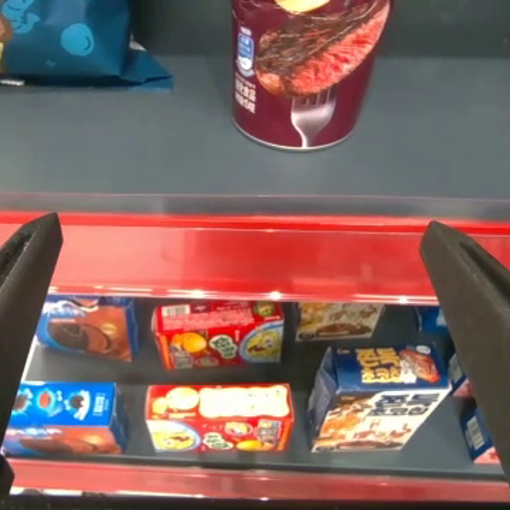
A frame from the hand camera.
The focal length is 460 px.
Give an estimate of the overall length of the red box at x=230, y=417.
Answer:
14.2 centimetres
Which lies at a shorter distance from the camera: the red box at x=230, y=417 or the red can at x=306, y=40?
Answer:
the red can
